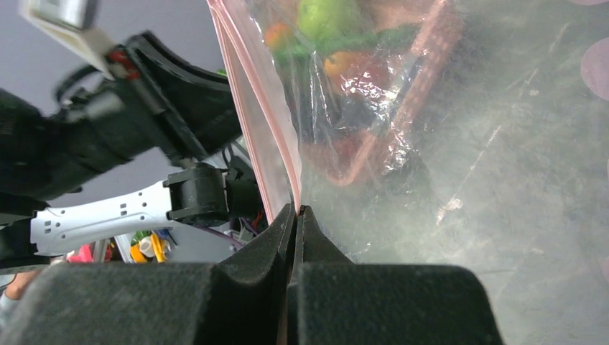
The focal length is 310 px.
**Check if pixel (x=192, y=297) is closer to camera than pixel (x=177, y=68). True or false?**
true

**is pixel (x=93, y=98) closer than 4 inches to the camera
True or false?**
false

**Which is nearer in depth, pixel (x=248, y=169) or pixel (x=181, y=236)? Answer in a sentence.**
From the camera's viewpoint, the closer of pixel (x=248, y=169) and pixel (x=181, y=236) is pixel (x=248, y=169).

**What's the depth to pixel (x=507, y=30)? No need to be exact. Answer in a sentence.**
Seen from the camera, pixel (x=507, y=30) lies at a depth of 12 inches.

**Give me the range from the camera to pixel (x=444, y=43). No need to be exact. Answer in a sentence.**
The scene depth at pixel (x=444, y=43) is 13 inches.

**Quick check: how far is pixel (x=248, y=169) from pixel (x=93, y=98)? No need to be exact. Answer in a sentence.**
distance from pixel (x=248, y=169) to pixel (x=93, y=98) is roughly 14 inches

